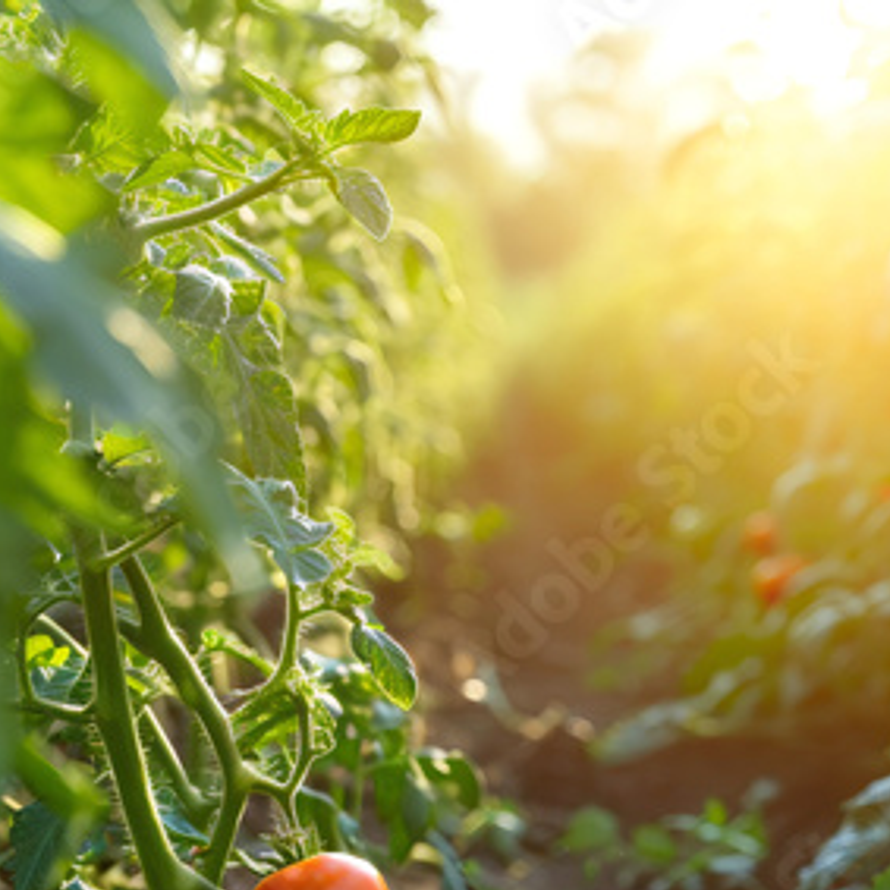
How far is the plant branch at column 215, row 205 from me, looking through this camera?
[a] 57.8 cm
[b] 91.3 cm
b
